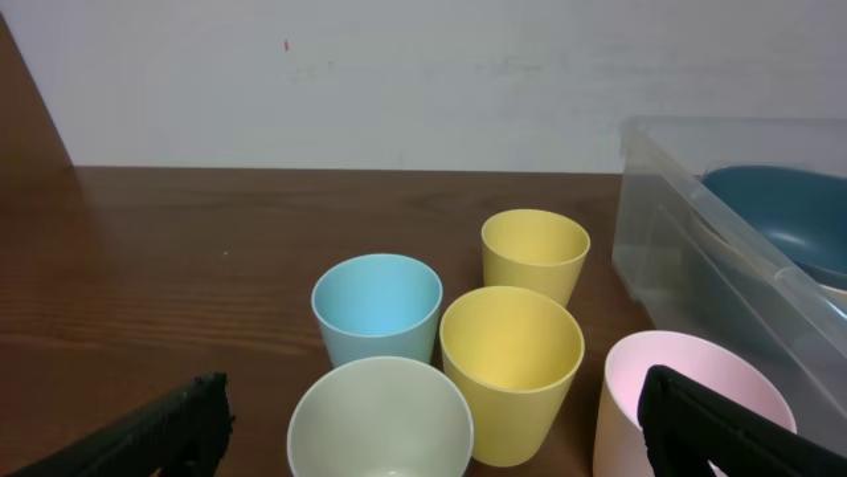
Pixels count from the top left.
To back off from the pink cup located at (698, 358), should the gripper head right or left in the camera's view?
[a] left [b] right
[a]
In which direction, left or right, would the pink cup located at (698, 358) travel across the frame if it were brought toward the middle?
[a] right [b] left
[b]
